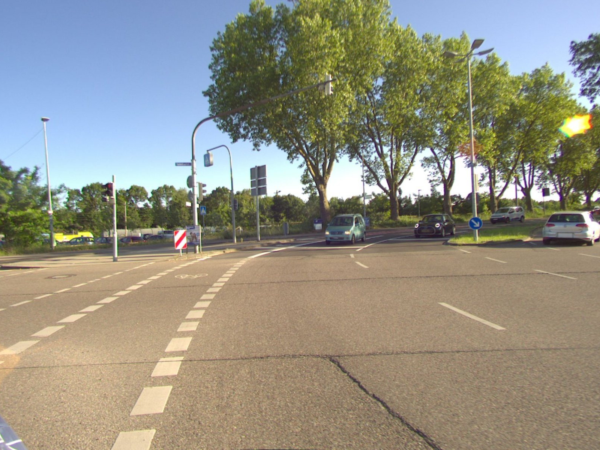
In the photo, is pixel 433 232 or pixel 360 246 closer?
pixel 360 246

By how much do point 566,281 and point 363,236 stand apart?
14770mm

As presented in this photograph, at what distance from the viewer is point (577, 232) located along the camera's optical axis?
15502 mm

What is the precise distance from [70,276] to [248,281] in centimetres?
590

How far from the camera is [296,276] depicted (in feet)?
31.3

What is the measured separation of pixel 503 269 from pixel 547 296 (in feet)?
11.5

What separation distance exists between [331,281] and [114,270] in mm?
7677

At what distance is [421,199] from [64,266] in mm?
51209

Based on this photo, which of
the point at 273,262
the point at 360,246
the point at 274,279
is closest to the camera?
the point at 274,279

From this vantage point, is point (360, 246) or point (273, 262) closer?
point (273, 262)

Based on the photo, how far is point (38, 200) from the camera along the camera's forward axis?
84.6 feet

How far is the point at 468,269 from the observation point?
10152 mm

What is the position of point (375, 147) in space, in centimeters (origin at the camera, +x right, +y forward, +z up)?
(891, 4492, 899)

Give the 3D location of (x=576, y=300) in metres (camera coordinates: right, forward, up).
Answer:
(4.48, 6.33, -1.18)

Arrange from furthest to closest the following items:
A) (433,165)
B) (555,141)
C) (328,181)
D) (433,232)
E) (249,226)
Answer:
(555,141), (433,165), (249,226), (328,181), (433,232)

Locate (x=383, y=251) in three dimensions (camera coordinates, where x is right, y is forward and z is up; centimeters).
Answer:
(359, 1631, -111)

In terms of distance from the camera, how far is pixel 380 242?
22297mm

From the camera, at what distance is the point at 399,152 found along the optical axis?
4070cm

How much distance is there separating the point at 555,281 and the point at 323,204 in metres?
31.2

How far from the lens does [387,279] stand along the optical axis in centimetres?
872

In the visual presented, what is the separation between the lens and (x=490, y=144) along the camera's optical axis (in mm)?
46510

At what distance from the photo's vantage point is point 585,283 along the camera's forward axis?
25.7ft
